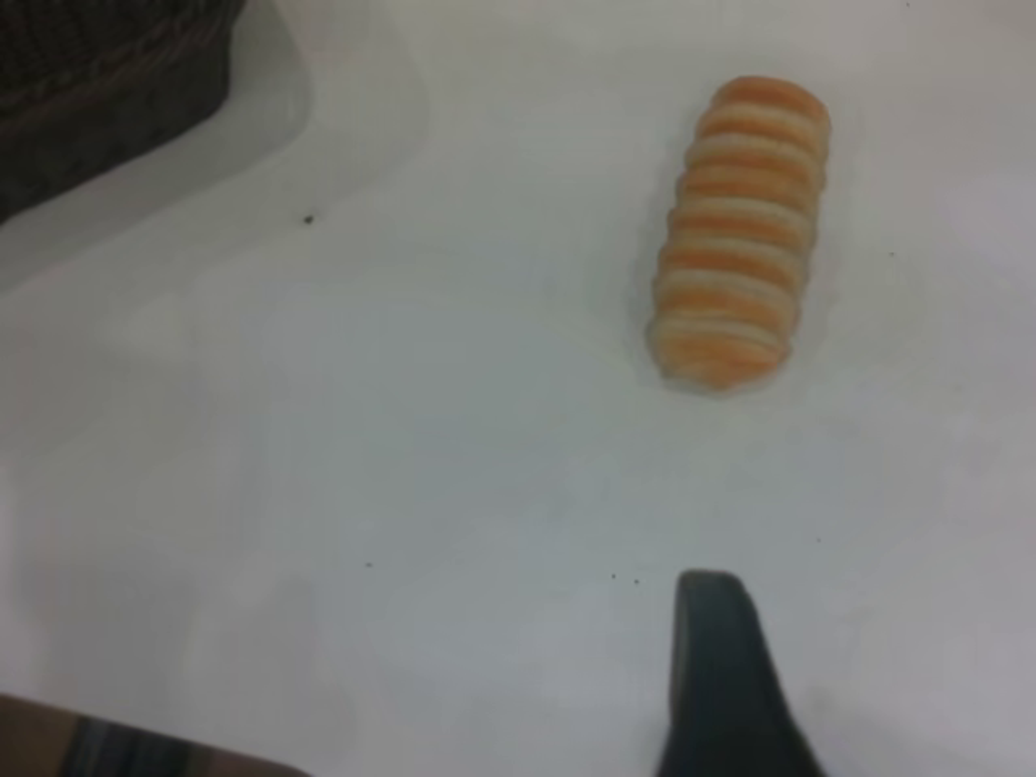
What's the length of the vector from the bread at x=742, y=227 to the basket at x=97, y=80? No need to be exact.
Roughly 28 centimeters.

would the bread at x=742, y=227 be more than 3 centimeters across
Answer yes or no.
yes

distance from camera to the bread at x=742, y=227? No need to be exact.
I'd say 41 centimeters.

